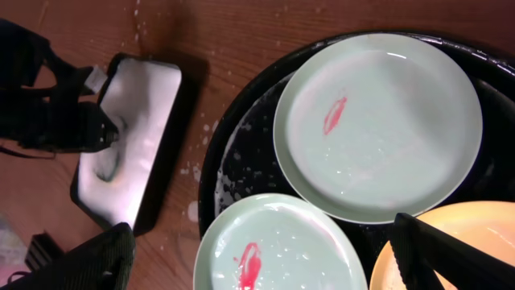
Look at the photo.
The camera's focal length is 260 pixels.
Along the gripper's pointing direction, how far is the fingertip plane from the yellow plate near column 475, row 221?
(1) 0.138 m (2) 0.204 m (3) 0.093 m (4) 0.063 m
3
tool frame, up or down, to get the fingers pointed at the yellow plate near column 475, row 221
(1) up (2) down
2
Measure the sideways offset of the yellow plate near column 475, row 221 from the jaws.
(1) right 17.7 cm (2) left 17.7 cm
1
